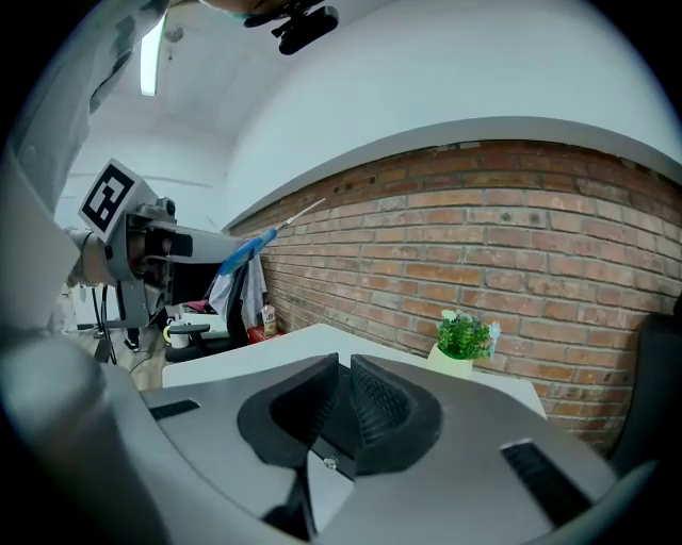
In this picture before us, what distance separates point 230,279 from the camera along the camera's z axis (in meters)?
1.082

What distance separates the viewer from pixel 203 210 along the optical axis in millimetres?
2059

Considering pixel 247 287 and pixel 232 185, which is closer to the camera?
pixel 247 287

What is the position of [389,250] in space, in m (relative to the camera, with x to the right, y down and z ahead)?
(0.174, -0.081, 0.570)

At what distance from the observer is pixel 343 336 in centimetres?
62.5

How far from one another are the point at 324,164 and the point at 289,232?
0.542m

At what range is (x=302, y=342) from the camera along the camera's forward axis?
555mm

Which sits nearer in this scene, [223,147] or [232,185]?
[232,185]

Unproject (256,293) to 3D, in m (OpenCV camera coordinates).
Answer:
(-0.647, 0.154, 1.134)

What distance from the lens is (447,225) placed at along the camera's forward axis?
0.440 m

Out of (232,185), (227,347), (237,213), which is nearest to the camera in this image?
(227,347)

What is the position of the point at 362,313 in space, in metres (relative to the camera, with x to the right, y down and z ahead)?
(0.087, 0.167, 0.647)

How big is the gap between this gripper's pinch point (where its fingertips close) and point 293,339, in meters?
0.529

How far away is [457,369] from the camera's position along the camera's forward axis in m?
0.316

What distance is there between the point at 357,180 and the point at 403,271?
1.488 feet

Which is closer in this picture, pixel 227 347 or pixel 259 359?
pixel 259 359

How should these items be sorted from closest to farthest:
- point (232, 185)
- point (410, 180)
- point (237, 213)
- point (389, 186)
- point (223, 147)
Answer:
1. point (410, 180)
2. point (389, 186)
3. point (237, 213)
4. point (232, 185)
5. point (223, 147)

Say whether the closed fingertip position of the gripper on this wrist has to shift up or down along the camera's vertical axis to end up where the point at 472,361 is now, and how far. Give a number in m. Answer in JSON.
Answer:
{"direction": "down", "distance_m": 0.174}

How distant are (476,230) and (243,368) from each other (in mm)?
762

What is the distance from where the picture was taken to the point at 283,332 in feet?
3.605

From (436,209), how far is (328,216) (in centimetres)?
49.8

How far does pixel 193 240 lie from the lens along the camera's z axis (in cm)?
11.1

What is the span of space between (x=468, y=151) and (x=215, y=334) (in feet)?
5.509

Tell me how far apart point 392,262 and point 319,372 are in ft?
1.719

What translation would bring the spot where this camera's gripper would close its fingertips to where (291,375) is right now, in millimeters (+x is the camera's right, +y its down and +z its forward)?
(-20, 2, -30)

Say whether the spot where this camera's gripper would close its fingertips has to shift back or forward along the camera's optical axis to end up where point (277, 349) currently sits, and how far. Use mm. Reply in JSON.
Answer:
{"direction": "forward", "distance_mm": 375}

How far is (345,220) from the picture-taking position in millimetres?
708
